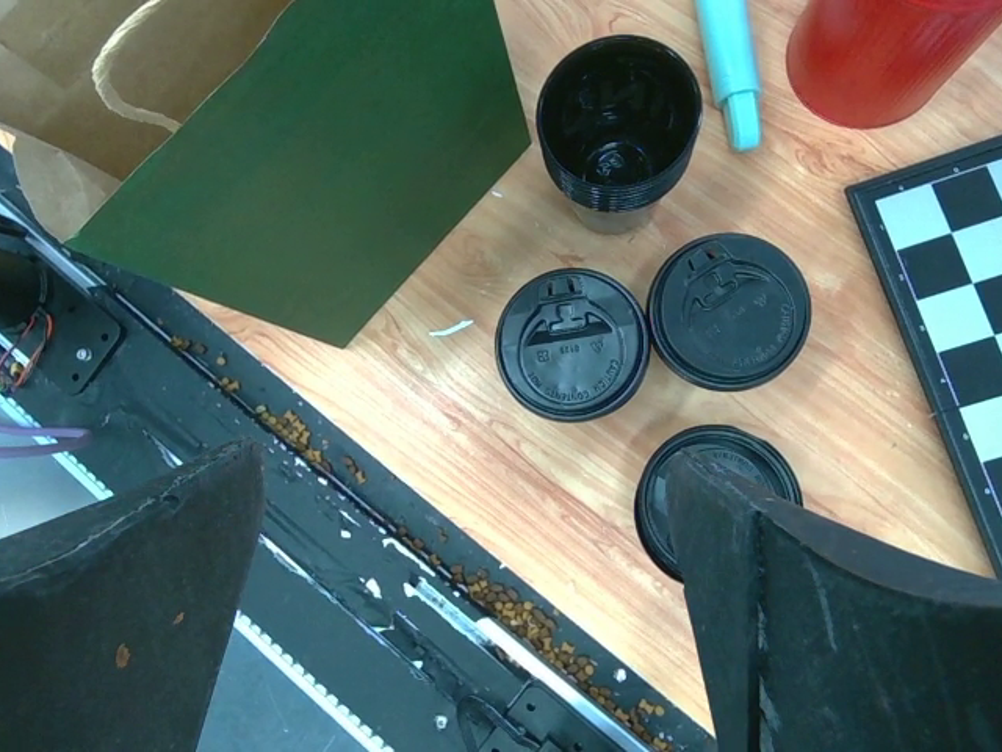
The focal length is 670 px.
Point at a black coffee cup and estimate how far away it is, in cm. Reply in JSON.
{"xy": [619, 101], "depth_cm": 41.4}
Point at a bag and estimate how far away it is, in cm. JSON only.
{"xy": [263, 144], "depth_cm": 28.4}
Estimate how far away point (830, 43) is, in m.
0.412
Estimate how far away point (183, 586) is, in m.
0.111
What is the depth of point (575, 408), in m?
0.378
